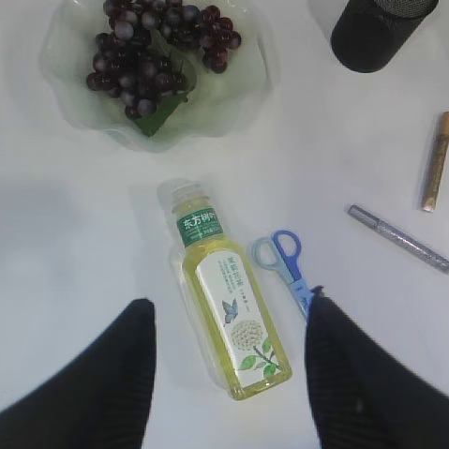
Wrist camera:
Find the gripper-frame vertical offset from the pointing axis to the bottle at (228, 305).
down: 6.1 in

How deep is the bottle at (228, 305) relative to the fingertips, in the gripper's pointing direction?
10.0 in

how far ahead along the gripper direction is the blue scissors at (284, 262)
13.1 in

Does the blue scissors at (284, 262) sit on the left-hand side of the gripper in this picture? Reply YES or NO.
NO

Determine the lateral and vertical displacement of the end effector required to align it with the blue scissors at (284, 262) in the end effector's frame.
right: 2.3 in, down: 6.1 in

